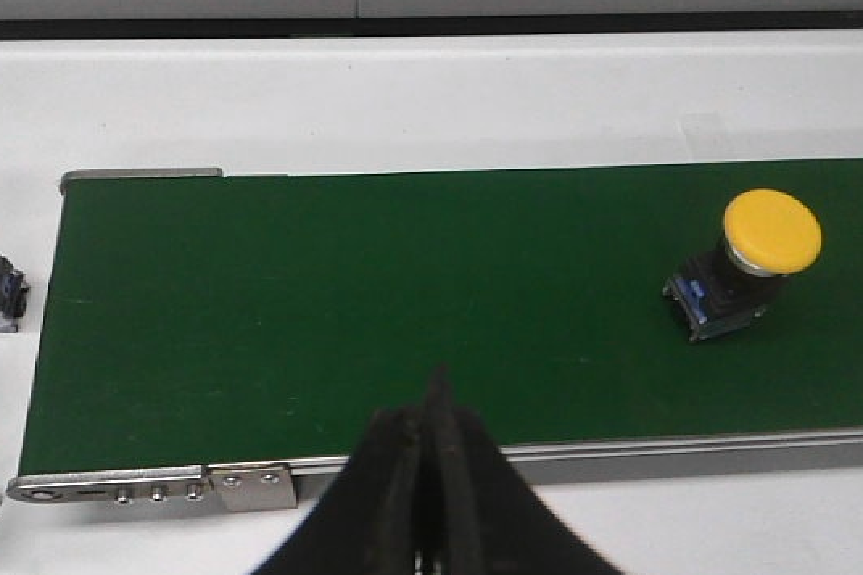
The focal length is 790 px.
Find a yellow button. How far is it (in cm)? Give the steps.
Location: (772, 227)
Endpoints: (738, 197), (807, 265)
Span in pixels = sqrt((807 - 738)^2 + (265 - 197)^2) = 97 px
True span ≈ 3.8 cm
Distance from the camera = focal length * true span / span in pixels = 790 * 3.8 / 97 = 30.9 cm
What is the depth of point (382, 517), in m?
0.081
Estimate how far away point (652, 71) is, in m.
0.549
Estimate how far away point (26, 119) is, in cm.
49.2
